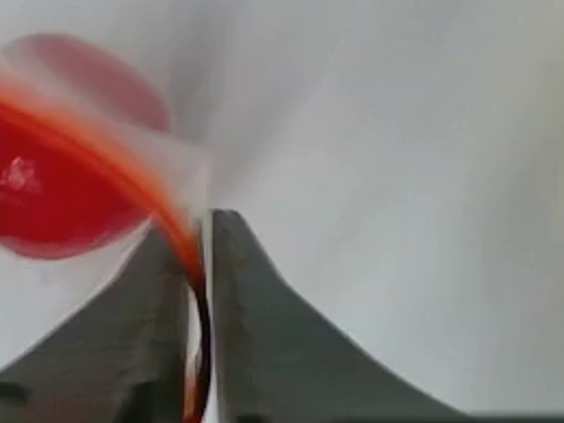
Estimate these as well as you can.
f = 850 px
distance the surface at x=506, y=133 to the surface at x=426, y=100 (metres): 0.031
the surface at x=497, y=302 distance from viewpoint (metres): 0.287
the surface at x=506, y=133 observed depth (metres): 0.295
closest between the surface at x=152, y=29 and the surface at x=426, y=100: surface at x=426, y=100
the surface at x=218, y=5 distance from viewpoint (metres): 0.350
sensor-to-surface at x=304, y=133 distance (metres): 0.325
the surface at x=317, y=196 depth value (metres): 0.319
